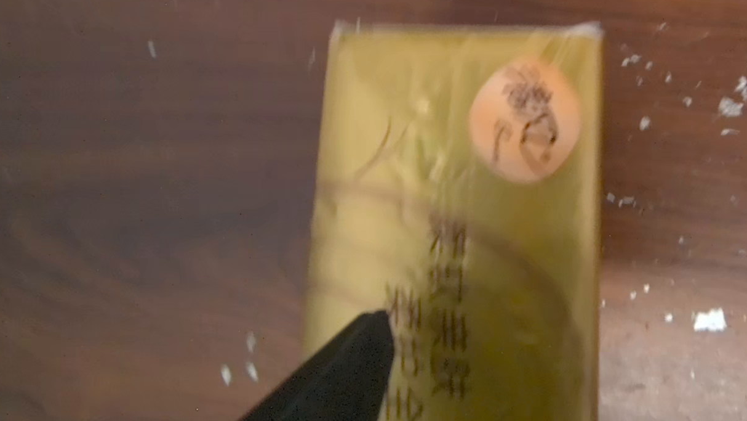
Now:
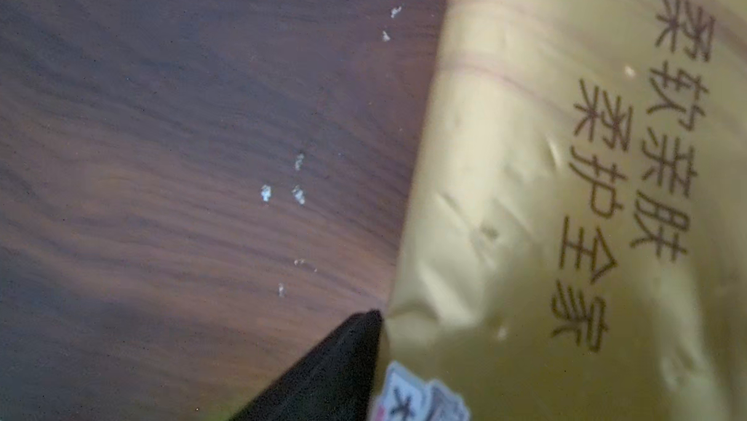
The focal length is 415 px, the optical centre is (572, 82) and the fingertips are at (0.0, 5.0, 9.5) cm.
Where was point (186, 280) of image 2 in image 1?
out of view
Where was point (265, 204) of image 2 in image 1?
[225, 383]
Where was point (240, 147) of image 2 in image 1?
[205, 338]
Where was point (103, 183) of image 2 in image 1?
[96, 391]
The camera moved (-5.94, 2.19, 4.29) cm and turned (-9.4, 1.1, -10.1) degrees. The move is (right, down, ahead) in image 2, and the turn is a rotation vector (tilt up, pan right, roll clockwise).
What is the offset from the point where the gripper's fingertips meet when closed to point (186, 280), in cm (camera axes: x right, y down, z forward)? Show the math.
Same point in image 1: out of view, so can't triangulate
Estimated depth ~ 14.0 cm
Right of the camera ~ -13.1 cm
Down from the camera ~ 6.2 cm
From the fingertips = (right, down, depth) - fingertips = (-13.1, 6.2, 14.0) - (0.0, 5.0, 9.5) = (-13.1, 1.2, 4.5) cm
Between the fingers? no
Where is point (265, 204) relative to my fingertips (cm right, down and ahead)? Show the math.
Same point in image 1: (225, 383)
Lens distortion: small
Without the rotation = (225, 383) rotated by (9.4, -1.1, 10.1) degrees = (203, 235)
Shift in x = 203 - 265 = -62 px
Pixels from centre = 203 - 572 = -369 px
Depth = (focal length * move right - pixels from centre * move ahead) / shift = (415 * (-5.94) - (-369) * 4.29) / (-62) = (-2465.1 - (-1583.01)) / (-62) = -882.09 / (-62) = 14.2 cm
Right of the camera ~ -10.6 cm
Down from the camera ~ 3.8 cm
From the fingertips = (right, down, depth) - fingertips = (-10.6, 3.8, 14.2) - (0.0, 5.0, 9.5) = (-10.6, -1.2, 4.7) cm
Between the fingers? no
